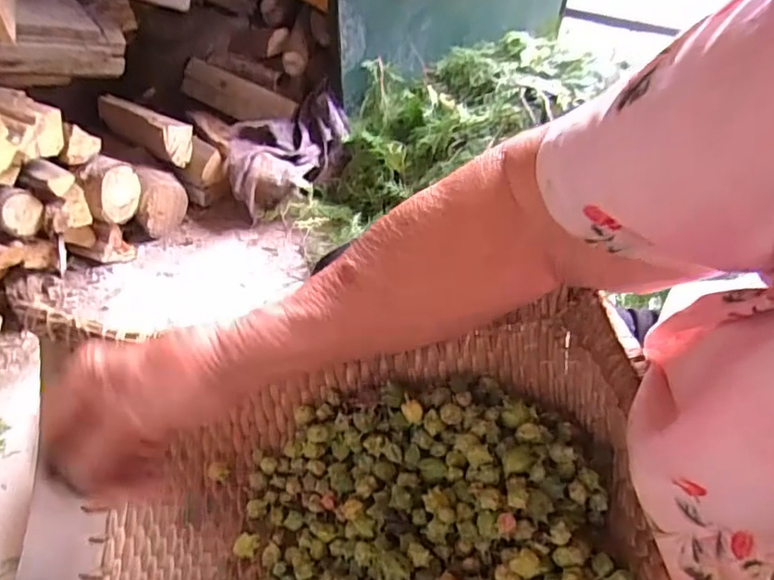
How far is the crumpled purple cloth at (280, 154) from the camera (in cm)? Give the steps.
Opposite edges: (228, 181), (346, 116)
Real span ≈ 28.0 cm
Span in pixels = √((346 - 228)² + (181 - 116)²) = 135 px
Focal length ≈ 550 px
Distance = focal length · real span / span in pixels = 550 · 28.0 / 135 = 114.1 cm
